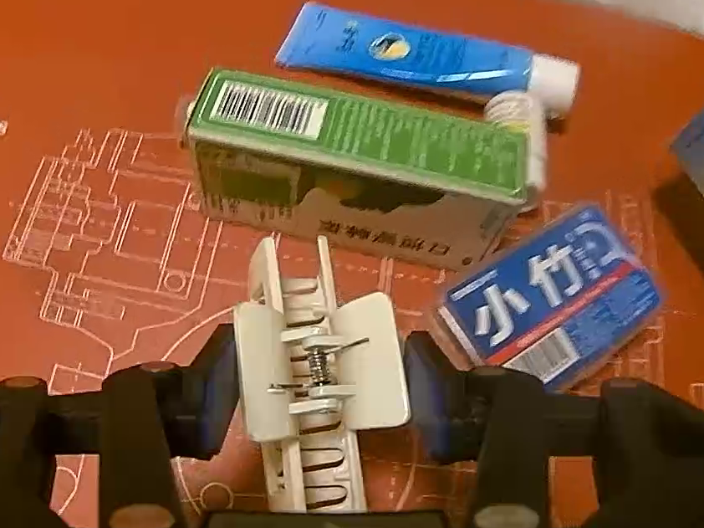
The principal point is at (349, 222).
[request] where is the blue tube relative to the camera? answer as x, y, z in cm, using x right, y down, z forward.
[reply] (0.7, -7.2, 29.7)
